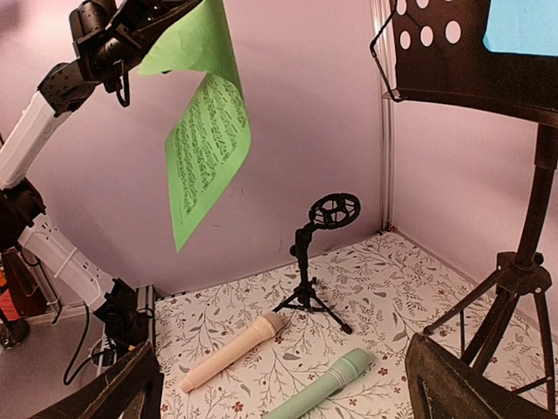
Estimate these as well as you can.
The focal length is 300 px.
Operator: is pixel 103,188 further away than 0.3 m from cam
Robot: yes
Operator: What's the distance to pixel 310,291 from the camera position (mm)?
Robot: 561 mm.
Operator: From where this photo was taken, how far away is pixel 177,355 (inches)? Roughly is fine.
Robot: 20 in or so.
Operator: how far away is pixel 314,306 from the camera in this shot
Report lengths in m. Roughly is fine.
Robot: I'd estimate 0.61 m.
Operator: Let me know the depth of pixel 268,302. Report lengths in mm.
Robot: Roughly 644 mm.
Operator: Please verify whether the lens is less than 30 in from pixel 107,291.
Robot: yes
